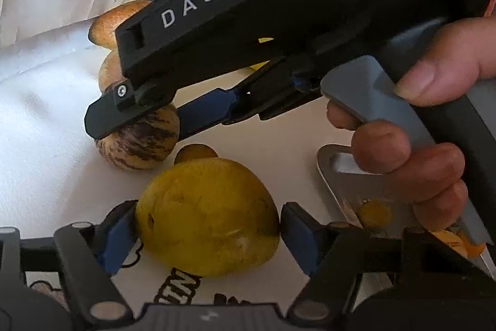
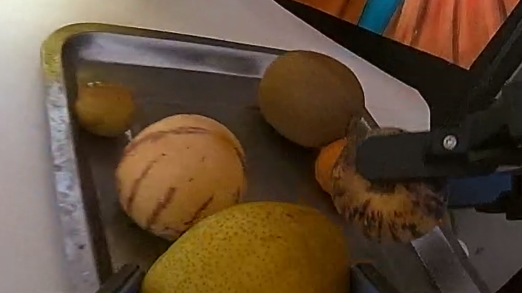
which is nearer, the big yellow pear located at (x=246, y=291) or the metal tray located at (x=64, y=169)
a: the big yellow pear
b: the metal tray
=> a: the big yellow pear
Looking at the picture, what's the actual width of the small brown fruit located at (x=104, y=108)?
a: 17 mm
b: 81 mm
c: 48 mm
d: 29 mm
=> d: 29 mm
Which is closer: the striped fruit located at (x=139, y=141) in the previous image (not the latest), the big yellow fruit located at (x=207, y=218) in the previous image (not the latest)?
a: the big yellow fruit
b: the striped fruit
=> a: the big yellow fruit
